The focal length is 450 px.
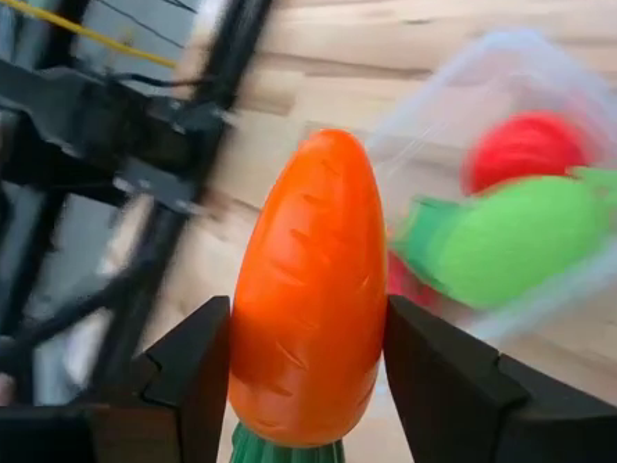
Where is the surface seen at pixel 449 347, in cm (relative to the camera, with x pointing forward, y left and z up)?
(8.0, -2.5, -2.0)

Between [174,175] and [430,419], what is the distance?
46.2cm

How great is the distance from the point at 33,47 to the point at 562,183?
2.758 ft

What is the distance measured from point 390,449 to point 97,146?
1.199 ft

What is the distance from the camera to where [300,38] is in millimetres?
462

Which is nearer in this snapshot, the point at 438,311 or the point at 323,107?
the point at 438,311

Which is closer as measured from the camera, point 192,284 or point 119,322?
point 192,284

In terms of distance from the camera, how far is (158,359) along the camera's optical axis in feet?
0.225

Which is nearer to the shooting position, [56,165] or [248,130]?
[248,130]

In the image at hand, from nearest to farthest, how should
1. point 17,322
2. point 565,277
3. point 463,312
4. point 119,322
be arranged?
point 565,277
point 463,312
point 119,322
point 17,322

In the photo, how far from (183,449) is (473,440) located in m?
0.044

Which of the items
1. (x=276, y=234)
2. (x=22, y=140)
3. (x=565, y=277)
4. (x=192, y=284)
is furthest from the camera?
(x=22, y=140)

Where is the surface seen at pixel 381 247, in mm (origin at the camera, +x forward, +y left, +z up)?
(99, -16, -4)

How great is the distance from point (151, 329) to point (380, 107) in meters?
0.351

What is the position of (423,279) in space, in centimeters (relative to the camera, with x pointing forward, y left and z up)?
(24.5, -6.1, -2.6)

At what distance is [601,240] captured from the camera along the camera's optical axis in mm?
174

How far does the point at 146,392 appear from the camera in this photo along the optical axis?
58mm

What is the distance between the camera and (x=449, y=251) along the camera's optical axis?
8.21 inches

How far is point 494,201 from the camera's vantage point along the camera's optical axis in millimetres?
196

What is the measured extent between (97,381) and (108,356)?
0.118 ft

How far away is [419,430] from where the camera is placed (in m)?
0.088

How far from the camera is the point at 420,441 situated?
0.288 feet

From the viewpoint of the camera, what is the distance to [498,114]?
297 mm
